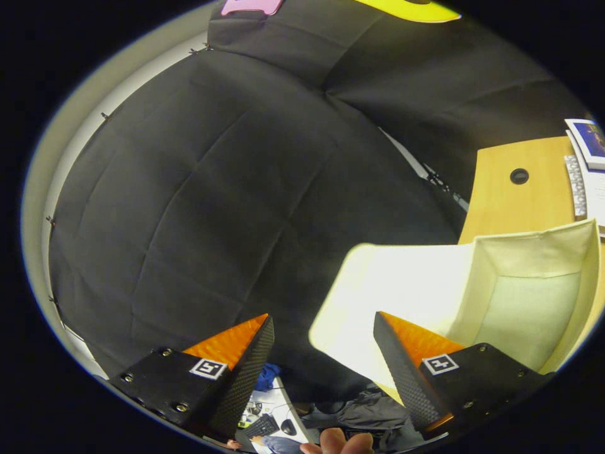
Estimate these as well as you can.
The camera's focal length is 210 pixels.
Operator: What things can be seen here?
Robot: There are two gripper fingers with square markers, a cream open box, a light wooden surface, black fabric, part of a yellow object, part of a pink object, and some human fingertips.
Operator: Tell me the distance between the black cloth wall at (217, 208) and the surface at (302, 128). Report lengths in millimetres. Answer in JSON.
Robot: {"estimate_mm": 429}
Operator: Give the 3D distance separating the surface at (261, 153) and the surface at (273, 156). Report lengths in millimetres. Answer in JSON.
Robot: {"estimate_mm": 42}
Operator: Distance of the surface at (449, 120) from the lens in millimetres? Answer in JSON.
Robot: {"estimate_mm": 456}
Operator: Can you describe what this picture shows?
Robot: A wide-angle view past two black and orange gripper fingers shows a cream-coloured open box by a wooden surface, with black fabric hung behind.
